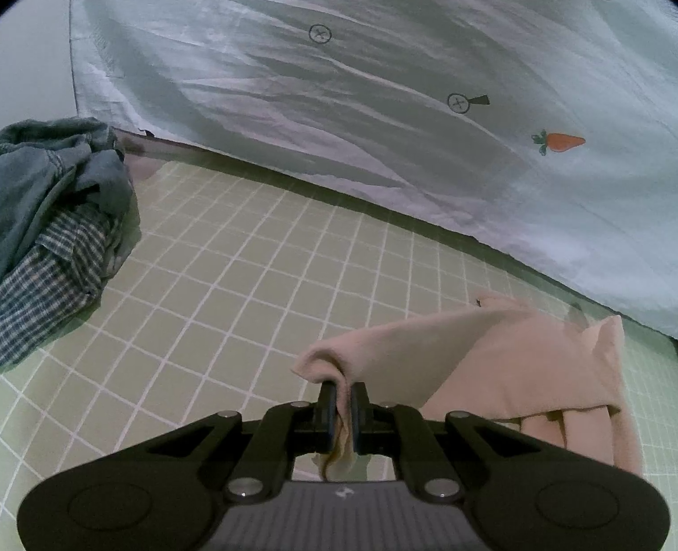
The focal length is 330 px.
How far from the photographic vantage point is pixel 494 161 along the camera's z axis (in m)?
0.39

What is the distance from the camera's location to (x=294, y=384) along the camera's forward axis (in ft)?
0.85

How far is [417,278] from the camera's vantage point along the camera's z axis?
15.44 inches

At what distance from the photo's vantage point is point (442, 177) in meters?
0.43

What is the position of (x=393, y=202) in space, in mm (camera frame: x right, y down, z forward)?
(75, -103, 461)

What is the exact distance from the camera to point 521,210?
420mm

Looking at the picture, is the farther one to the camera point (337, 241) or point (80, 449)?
point (337, 241)

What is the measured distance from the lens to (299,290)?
0.34 meters

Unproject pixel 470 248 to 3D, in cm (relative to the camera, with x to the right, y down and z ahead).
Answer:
(19.6, -4.3, 47.6)

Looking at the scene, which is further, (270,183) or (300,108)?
(270,183)

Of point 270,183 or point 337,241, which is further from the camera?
point 270,183

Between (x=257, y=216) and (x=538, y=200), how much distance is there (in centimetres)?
38.1

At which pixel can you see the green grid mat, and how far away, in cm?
(237,272), 33.5 cm

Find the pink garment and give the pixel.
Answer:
(499, 366)

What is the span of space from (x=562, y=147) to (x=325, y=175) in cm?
33.0

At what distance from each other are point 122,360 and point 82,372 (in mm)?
41

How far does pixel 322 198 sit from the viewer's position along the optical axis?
47.8cm

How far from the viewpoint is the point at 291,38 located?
1.138 ft

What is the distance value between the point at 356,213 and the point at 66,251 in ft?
1.20
